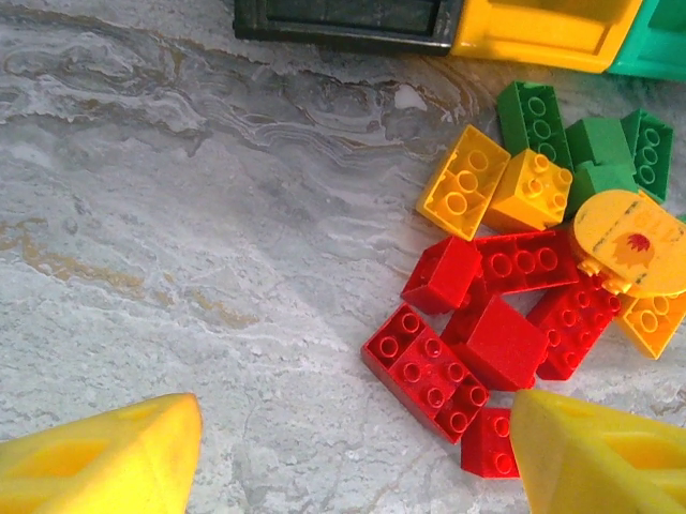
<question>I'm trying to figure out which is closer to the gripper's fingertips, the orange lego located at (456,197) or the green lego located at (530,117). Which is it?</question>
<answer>the orange lego</answer>
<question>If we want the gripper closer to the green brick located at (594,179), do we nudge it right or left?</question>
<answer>right</answer>
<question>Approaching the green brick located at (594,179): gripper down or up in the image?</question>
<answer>up</answer>
